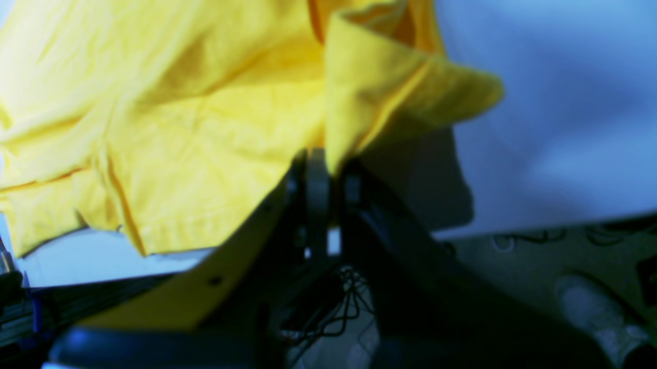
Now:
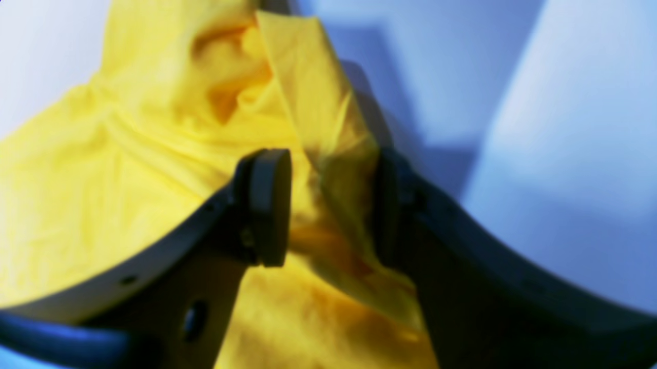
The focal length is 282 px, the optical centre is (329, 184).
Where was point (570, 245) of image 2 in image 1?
out of view
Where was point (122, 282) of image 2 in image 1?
on the gripper
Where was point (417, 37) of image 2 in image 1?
out of view
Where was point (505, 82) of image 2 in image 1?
out of view
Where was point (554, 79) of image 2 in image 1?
out of view
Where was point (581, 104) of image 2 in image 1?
out of view
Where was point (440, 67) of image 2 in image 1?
out of view
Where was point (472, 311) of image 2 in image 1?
on the gripper
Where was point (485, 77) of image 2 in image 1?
out of view
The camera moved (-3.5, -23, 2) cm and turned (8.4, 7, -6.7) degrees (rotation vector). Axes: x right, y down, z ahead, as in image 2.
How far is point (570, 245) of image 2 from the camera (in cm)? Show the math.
Same point in image 1: out of view, so can't triangulate
Depth ~ 8.4 cm
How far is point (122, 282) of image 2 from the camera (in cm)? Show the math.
Same point in image 1: it moves with the camera, so can't triangulate
Depth ~ 5.5 cm
